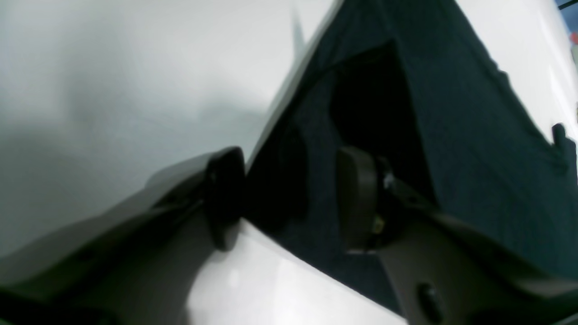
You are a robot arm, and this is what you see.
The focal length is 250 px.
Measured from the camera, pixel [87, 197] is 8.9 cm away.
Pixel [87, 197] and pixel [67, 124] sit about 2.8 cm from each other.
From the look of it, pixel [41, 113] is 8.7 cm from the camera.
The range from the camera to pixel [142, 70] is 10.4 cm.
The camera is separated from pixel [67, 124] by 9.0 cm.
The range from the camera to pixel [150, 75] is 10.5 cm.
Along the camera's viewing axis, pixel [162, 82] is 10.7 cm out.
